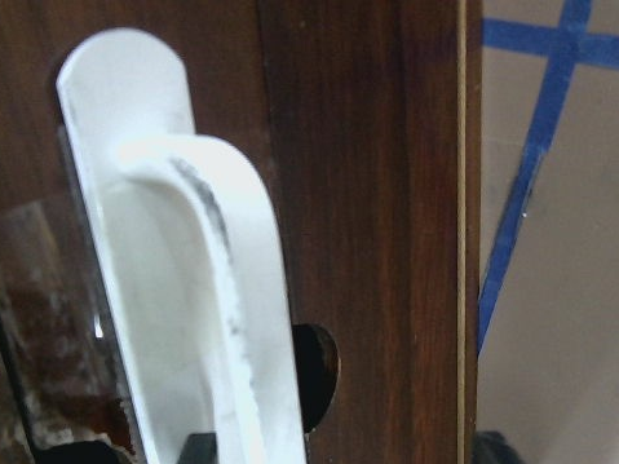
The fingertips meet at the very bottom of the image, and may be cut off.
### Give the up/down error between the gripper's forward axis and the handle, measured in the wrist camera view. I need it in mm. Answer in a sentence.
In the gripper frame, the vertical correction needed to align with the handle is 40 millimetres up.

### Is the handle sitting left or right of the fingertips? Answer in a sentence.
Horizontally, the handle is offset from the gripper to the left.

